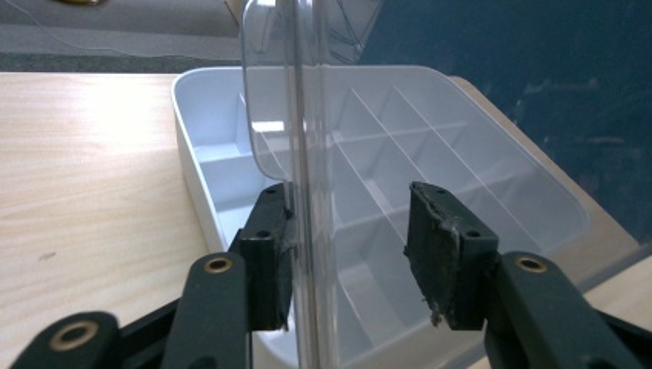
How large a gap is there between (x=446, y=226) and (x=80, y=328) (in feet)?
0.24

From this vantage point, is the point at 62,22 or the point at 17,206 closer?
the point at 17,206

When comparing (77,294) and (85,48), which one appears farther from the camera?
(85,48)

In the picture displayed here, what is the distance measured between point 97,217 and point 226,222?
0.301ft

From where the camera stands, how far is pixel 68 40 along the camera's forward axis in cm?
125.0

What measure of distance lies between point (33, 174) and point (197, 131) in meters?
0.12

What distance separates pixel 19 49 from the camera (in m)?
1.14

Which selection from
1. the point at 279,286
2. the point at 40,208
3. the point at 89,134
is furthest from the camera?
the point at 89,134

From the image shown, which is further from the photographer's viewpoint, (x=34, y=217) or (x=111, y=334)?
(x=34, y=217)

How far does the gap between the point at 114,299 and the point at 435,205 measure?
0.716 feet

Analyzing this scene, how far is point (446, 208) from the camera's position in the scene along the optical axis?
0.287 feet

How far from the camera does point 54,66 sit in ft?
3.75

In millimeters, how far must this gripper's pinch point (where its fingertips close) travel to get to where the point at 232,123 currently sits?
226

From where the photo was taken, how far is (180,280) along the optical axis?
234 mm

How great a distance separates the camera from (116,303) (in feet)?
0.70

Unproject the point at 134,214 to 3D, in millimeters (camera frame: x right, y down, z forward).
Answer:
(-147, 23, 254)

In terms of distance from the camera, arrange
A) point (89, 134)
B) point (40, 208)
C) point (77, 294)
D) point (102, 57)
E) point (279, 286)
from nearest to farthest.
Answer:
point (279, 286) → point (77, 294) → point (40, 208) → point (89, 134) → point (102, 57)

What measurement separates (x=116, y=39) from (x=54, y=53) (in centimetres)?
23.3

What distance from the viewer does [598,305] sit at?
0.35m

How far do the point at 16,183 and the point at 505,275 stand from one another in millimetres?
313

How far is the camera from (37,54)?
1154mm

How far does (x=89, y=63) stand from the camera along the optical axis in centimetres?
121.2

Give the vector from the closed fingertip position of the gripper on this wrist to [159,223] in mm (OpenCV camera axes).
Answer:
(-138, 22, 142)

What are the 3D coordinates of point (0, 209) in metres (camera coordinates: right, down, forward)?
(-0.222, 0.017, 0.226)

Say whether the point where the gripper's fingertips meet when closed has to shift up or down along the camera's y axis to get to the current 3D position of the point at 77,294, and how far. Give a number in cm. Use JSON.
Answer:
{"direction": "down", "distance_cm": 6.2}

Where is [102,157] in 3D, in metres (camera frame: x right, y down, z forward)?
(-0.186, -0.023, 0.276)

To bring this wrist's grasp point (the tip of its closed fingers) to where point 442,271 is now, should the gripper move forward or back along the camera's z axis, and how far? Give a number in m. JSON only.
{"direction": "back", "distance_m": 0.033}
